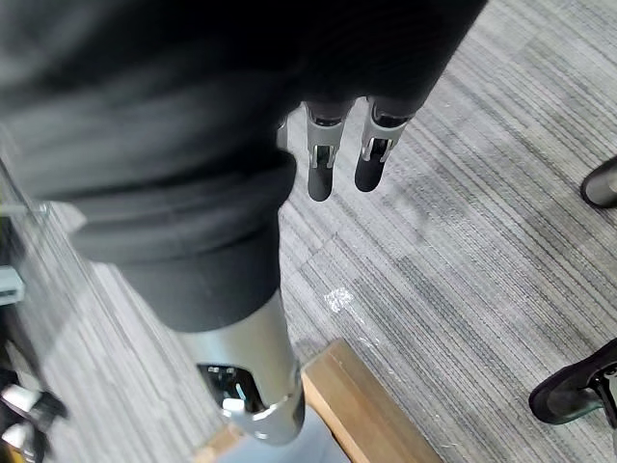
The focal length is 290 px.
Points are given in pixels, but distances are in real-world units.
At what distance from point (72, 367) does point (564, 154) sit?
1.743m

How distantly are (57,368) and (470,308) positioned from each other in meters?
1.708

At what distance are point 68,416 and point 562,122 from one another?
1.999 m

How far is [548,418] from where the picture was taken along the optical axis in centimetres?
46.2

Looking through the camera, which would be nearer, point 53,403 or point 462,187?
point 462,187

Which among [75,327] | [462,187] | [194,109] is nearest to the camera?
[194,109]

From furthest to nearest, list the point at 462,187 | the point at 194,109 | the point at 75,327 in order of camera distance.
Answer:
1. the point at 75,327
2. the point at 462,187
3. the point at 194,109

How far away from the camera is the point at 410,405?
21.71 inches

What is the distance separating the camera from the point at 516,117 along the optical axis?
1.540 feet

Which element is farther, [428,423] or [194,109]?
[428,423]

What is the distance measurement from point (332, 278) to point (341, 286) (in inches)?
1.04

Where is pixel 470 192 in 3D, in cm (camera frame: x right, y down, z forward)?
(28.8, -8.3, 49.5)

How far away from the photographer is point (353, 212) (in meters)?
0.576

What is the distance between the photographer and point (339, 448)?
1.423 ft

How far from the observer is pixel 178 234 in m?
0.056

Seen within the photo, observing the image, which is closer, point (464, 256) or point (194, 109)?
point (194, 109)

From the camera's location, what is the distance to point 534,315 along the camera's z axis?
0.467 metres

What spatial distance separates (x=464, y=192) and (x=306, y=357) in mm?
461

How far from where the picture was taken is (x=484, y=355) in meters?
0.497

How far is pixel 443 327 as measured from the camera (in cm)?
52.0

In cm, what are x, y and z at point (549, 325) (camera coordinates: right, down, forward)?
(39.4, 13.3, 45.9)

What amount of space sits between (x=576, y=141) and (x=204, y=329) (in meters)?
0.603

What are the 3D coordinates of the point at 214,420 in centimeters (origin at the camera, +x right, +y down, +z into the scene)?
(-23.9, 49.9, 81.9)
